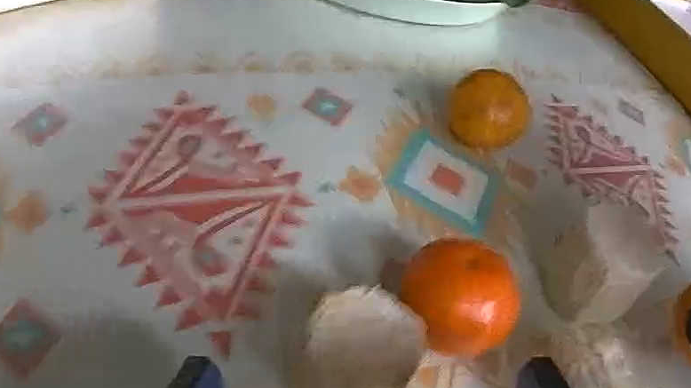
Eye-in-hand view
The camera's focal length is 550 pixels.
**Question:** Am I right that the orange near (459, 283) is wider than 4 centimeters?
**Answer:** No

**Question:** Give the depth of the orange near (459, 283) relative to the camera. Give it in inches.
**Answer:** 5.4 inches

